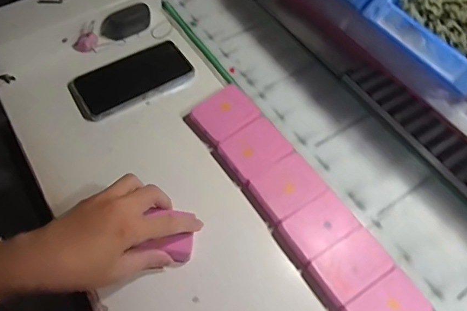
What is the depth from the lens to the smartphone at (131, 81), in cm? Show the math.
Edge pixels: (75, 103), (185, 58)
Physical size parallel to the image plane: about 15.1 cm
Size in the image = sqrt((185 - 75)^2 + (103 - 58)^2) = 119 px
Focal length: about 420 px
Depth = focal length * physical size / size in the image = 420 * 15.1 / 119 = 53.3 cm
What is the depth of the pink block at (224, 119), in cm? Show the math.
Edge pixels: (196, 132), (247, 96)
Physical size parallel to the image plane: about 7.4 cm
Size in the image = sqrt((247 - 196)^2 + (132 - 96)^2) = 62 px
Depth = focal length * physical size / size in the image = 420 * 7.4 / 62 = 50.1 cm
